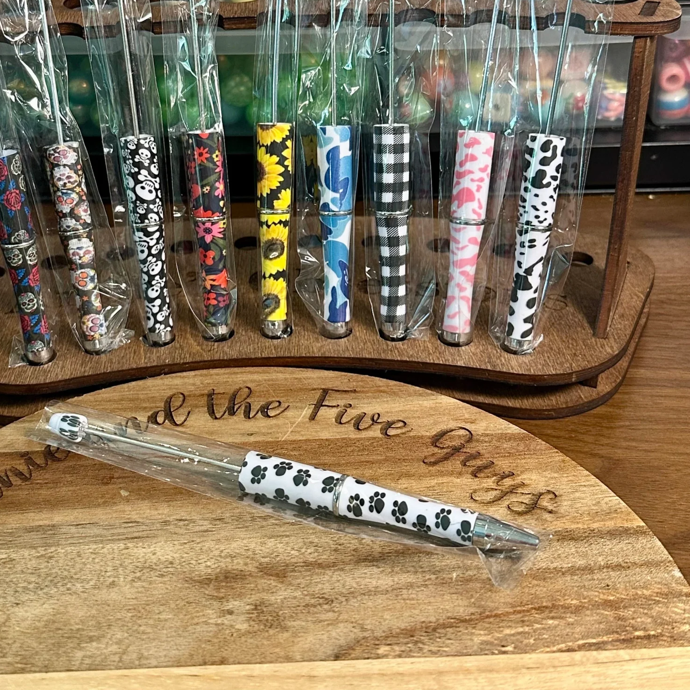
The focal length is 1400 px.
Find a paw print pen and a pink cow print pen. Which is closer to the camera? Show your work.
Paw print pen: pixel (280, 486), depth: about 37.4 cm
Pink cow print pen: pixel (474, 178), depth: about 42.3 cm
Depths: 37.4 < 42.3
Closer: paw print pen
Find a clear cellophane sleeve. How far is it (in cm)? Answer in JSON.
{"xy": [324, 123], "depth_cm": 43.3}
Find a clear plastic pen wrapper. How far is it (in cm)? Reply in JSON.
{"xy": [475, 106], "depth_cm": 45.3}
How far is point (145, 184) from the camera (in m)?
0.423
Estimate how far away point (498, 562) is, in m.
0.354
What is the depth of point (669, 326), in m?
0.488
